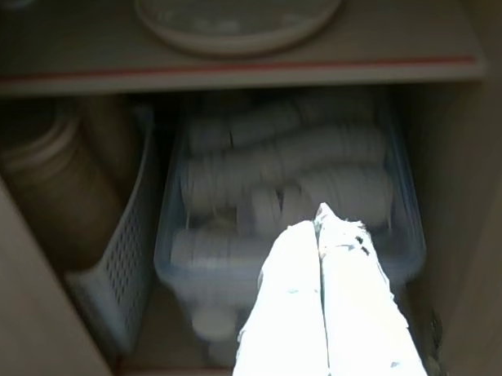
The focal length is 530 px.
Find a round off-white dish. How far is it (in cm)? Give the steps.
Position in the image: (219, 11)
Opposite edges: (136, 12), (335, 12)
Size in pixels = 335 - 136 = 199 px
True size ≈ 18.6 cm
Depth = focal length × true size / size in pixels = 530 × 18.6 / 199 = 49.5 cm
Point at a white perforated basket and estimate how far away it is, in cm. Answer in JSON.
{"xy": [111, 288], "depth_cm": 66.0}
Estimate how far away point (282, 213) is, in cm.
64.0
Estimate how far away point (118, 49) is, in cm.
49.4
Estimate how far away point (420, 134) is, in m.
0.66
